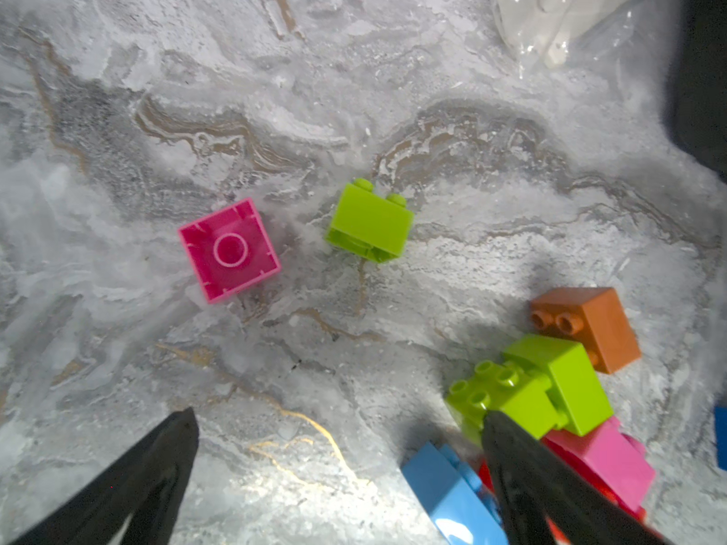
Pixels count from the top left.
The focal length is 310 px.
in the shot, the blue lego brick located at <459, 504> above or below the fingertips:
Below.
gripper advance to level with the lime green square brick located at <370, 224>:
55 mm.
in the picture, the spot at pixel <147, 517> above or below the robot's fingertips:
Below.
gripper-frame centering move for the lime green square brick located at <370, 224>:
13 mm to the right; 43 mm up.
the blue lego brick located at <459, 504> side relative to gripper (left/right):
Right.
